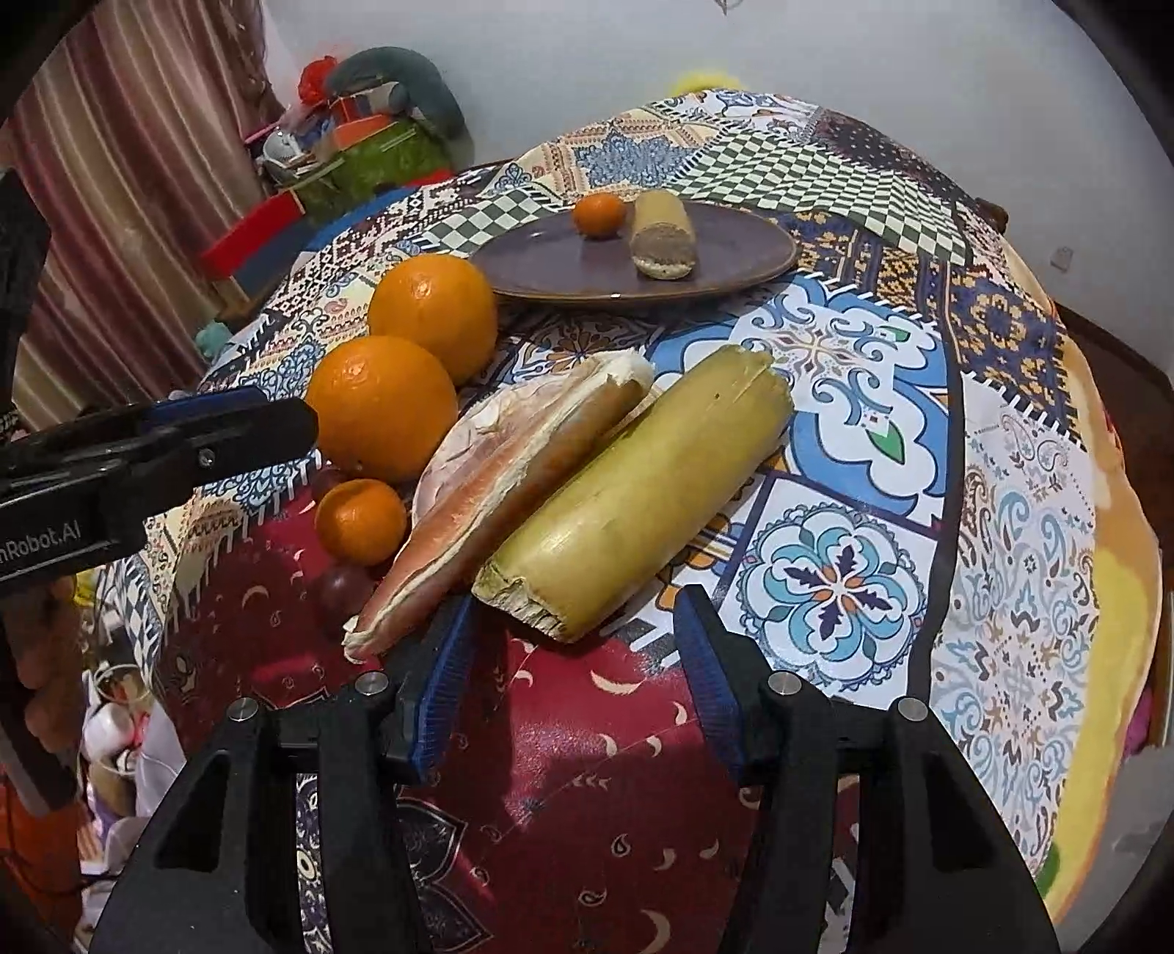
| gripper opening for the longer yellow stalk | 0.033m |
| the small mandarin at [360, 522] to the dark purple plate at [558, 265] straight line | 0.197m |
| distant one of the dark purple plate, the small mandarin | the dark purple plate |
